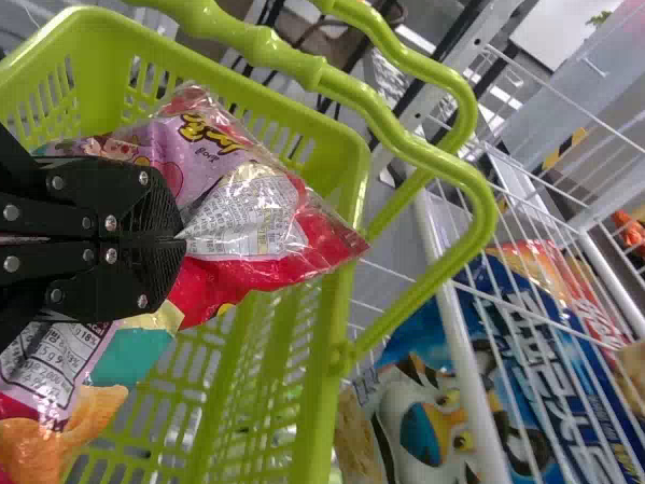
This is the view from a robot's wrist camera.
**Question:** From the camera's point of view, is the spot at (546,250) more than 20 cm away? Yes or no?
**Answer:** yes

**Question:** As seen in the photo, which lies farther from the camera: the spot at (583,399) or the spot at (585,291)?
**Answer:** the spot at (585,291)

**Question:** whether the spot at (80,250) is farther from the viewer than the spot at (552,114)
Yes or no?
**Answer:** no

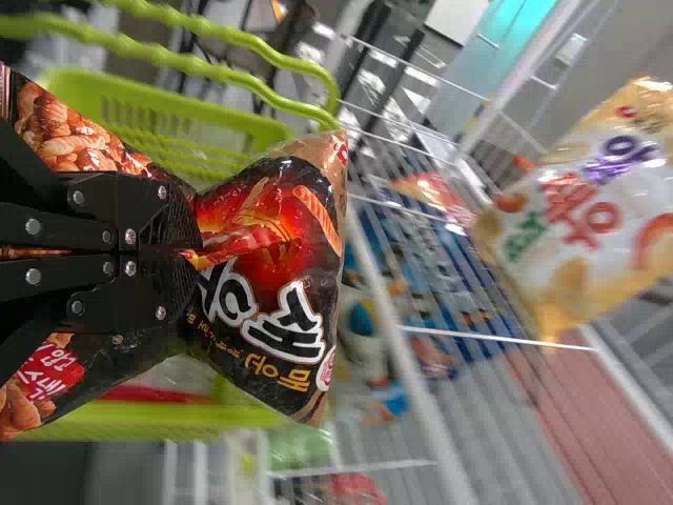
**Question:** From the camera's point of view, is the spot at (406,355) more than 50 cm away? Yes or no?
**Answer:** no

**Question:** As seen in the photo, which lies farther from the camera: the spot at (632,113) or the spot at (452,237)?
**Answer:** the spot at (452,237)

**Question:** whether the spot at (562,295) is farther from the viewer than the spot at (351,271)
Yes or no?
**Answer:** no

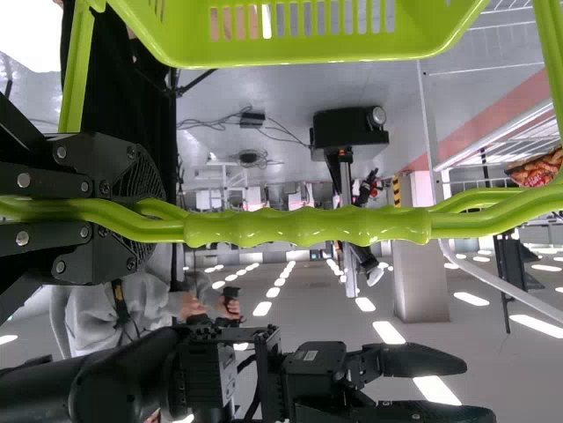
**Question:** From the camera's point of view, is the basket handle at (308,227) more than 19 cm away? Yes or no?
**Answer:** no

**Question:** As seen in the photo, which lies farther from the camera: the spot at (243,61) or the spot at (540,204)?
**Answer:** the spot at (243,61)

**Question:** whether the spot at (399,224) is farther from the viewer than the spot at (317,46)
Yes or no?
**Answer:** no

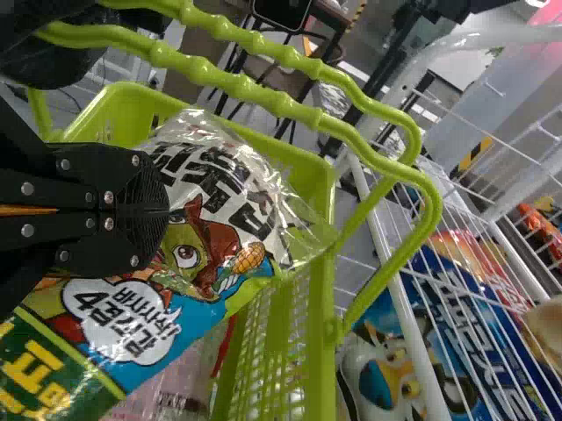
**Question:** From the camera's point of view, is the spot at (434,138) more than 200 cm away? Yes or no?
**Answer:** yes

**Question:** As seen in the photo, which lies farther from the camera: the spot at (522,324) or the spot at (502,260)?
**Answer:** the spot at (502,260)

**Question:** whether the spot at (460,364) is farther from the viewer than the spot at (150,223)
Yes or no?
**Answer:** yes

